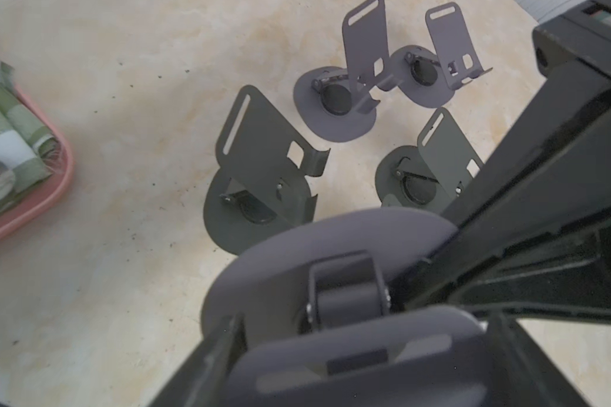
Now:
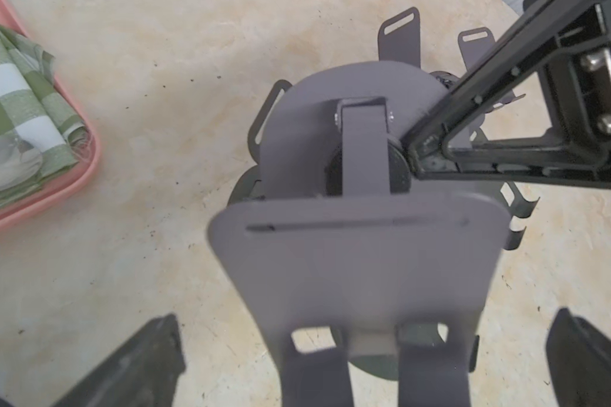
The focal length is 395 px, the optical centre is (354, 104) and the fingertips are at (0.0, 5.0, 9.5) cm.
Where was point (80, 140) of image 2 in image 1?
[50, 151]
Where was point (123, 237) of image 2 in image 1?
[104, 243]
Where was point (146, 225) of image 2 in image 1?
[127, 229]
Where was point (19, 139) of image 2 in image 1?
out of view
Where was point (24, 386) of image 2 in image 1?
[25, 392]
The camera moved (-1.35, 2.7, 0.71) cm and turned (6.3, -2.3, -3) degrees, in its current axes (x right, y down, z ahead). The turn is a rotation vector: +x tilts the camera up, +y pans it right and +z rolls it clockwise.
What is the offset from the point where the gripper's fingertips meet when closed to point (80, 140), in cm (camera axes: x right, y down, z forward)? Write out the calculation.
In image 1: (50, 151)
Lens distortion: small
With the camera's turn undone = (50, 151) rotated by (-6.3, 2.3, 3) degrees = (67, 178)
Disparity in y = 178 - 140 = 38 px
Pixels from centre = 178 - 104 = 74 px
Depth = (focal length * move down - pixels from centre * move ahead) / disparity = (395 * 2.7 - 74 * 0.71) / 38 = (1066.5 - 52.54) / 38 = 1013.96 / 38 = 26.7 cm
Right of the camera ≈ -18.6 cm
Down from the camera ≈ 2.2 cm
Offset = (right, down, depth) - fingertips = (-18.6, 2.2, 26.7) - (0.0, 5.0, 9.5) = (-18.6, -2.8, 17.2) cm
Is that point where the fingertips would close? no
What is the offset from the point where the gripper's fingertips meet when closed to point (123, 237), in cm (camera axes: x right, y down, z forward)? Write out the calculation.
In image 1: (104, 243)
Lens distortion: small
With the camera's turn undone = (104, 243) rotated by (-6.3, 2.3, 3) degrees = (107, 276)
Disparity in y = 276 - 237 = 39 px
Pixels from centre = 276 - 104 = 172 px
Depth = (focal length * move down - pixels from centre * move ahead) / disparity = (395 * 2.7 - 172 * 0.71) / 39 = (1066.5 - 122.12) / 39 = 944.38 / 39 = 24.2 cm
Right of the camera ≈ -14.2 cm
Down from the camera ≈ 7.6 cm
Offset = (right, down, depth) - fingertips = (-14.2, 7.6, 24.2) - (0.0, 5.0, 9.5) = (-14.2, 2.6, 14.7) cm
Is that point where the fingertips would close? no
